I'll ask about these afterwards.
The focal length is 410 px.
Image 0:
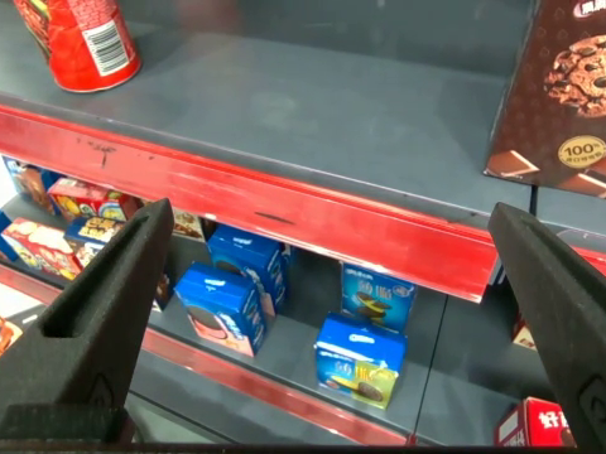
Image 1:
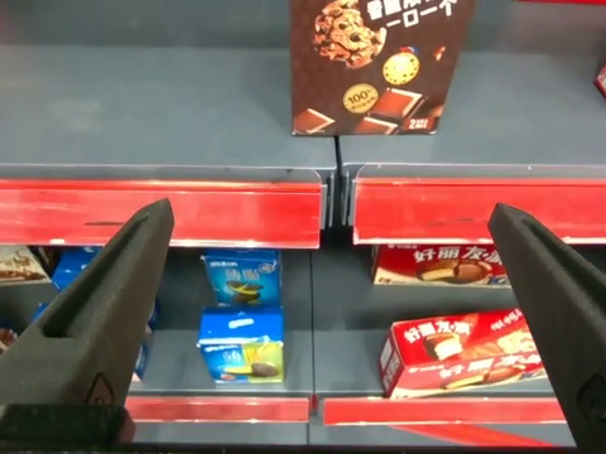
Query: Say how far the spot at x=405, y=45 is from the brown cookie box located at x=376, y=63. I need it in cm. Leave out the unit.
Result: 1.6
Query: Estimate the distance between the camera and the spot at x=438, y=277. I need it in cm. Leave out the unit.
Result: 64.3
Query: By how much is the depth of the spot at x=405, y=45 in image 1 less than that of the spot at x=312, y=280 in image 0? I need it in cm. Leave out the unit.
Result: 45.4
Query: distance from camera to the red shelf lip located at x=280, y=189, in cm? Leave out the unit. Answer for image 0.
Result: 24.7
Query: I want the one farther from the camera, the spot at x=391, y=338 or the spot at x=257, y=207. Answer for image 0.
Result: spot at x=391, y=338
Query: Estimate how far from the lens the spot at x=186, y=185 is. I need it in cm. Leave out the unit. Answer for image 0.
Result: 27.7
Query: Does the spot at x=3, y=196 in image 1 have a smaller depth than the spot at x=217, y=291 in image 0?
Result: yes
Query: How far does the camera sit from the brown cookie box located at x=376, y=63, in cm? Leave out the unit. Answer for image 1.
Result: 21.7
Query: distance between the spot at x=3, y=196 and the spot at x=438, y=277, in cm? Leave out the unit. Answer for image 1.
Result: 56.8
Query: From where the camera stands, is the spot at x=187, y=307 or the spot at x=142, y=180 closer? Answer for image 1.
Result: spot at x=142, y=180
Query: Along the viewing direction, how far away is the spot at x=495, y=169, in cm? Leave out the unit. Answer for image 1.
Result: 23.9
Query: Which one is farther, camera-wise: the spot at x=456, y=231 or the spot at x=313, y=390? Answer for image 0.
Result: spot at x=313, y=390
